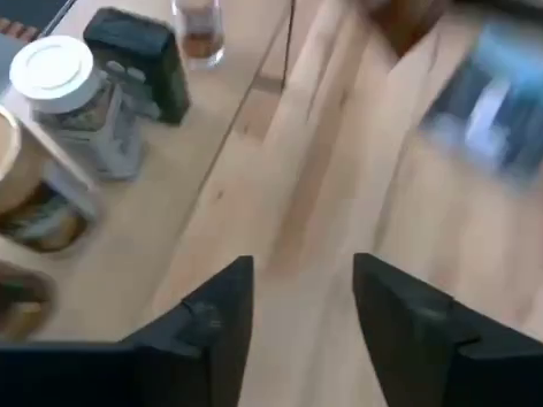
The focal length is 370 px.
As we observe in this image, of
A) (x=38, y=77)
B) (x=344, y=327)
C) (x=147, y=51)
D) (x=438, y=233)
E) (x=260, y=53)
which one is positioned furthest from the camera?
(x=438, y=233)

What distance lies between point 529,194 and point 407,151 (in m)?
0.16

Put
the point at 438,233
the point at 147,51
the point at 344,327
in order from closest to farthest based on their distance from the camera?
the point at 147,51, the point at 344,327, the point at 438,233

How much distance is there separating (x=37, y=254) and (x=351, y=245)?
1.014 feet

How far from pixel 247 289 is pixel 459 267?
0.41 m

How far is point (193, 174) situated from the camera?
0.963 ft

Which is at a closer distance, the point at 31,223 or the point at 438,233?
the point at 31,223

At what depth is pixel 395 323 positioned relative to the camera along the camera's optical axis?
7.7cm

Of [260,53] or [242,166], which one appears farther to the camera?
[242,166]

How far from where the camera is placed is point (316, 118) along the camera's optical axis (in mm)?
491

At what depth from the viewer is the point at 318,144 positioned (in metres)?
0.48

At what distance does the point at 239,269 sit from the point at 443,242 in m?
0.40

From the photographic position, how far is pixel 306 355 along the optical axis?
1.259ft

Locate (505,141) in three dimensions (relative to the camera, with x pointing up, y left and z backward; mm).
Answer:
(80, -306, -489)

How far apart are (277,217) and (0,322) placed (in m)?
0.29

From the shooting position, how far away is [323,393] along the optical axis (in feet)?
1.22

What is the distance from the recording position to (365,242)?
0.43 m

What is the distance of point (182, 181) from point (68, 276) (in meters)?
0.11

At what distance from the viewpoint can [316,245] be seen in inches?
16.83

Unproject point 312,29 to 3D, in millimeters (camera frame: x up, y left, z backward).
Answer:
(256, -60, -548)

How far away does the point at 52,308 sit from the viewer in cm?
25.0

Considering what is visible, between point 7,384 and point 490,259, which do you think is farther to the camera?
point 490,259

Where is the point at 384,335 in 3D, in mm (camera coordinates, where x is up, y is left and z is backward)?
(-29, -25, -82)
